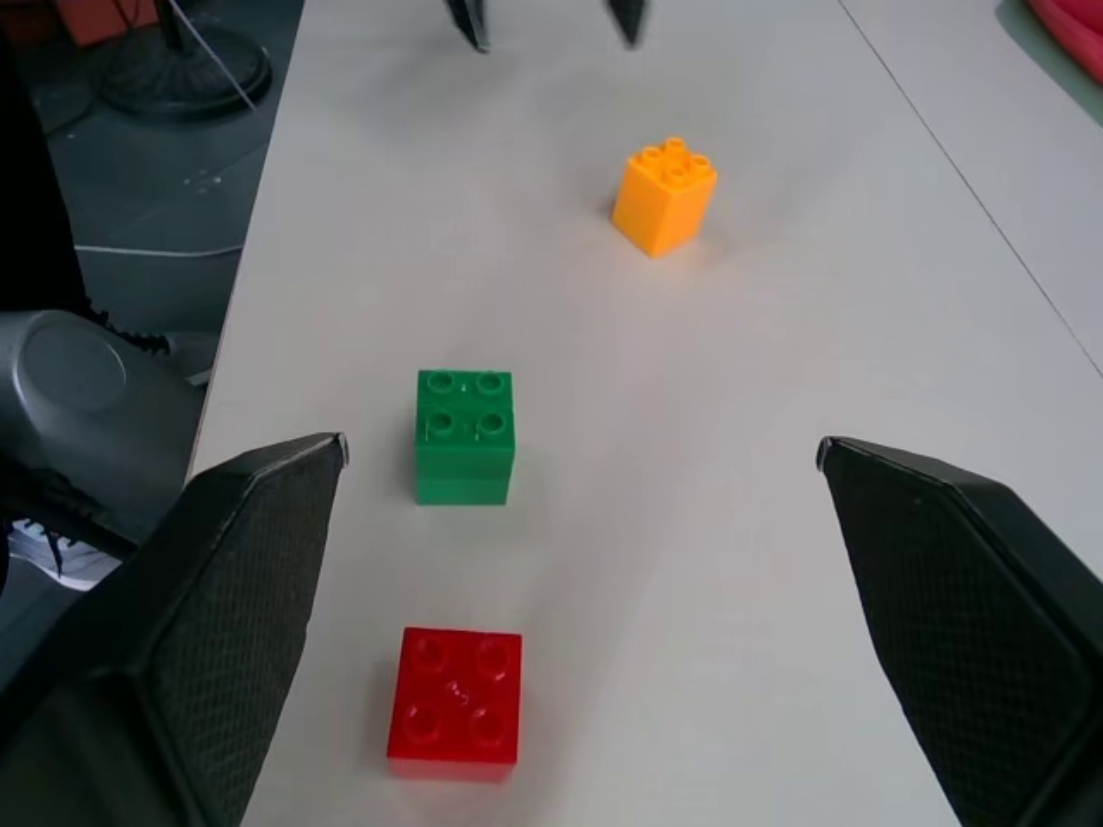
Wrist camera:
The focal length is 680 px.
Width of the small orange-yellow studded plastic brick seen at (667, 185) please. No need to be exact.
Around 0.04 m.
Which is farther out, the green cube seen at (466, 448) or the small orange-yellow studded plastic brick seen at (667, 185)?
The small orange-yellow studded plastic brick.
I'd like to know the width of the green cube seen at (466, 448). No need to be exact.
Around 0.03 m.
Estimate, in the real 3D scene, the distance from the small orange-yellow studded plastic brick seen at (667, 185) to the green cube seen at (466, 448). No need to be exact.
Around 0.16 m.
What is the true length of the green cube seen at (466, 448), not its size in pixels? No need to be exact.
Around 0.04 m.
